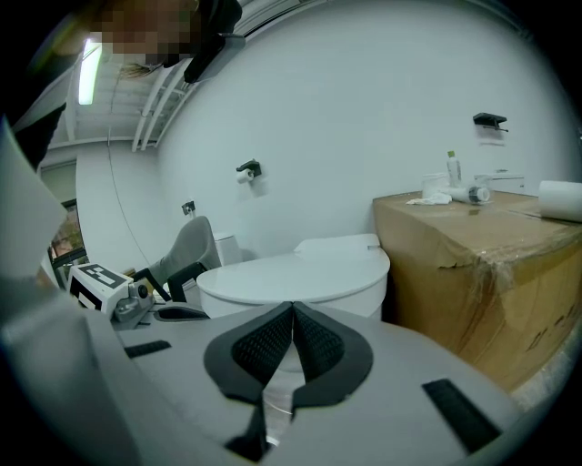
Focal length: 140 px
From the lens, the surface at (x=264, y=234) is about 1.143 m away.
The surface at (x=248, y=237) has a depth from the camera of 1.230 m.
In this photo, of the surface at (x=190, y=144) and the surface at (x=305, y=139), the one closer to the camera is the surface at (x=305, y=139).
